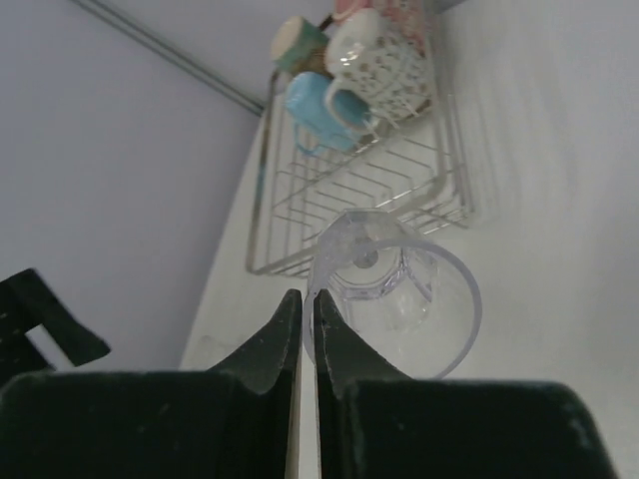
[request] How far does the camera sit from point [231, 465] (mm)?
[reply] Around 36 mm.
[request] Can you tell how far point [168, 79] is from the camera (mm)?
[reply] Around 893 mm.
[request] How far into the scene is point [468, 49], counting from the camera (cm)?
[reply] Around 51.4 cm.
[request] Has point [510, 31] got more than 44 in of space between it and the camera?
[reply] No.
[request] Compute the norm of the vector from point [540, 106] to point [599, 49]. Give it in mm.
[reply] Around 69 mm.
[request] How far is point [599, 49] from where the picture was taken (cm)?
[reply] Around 38.1 cm.
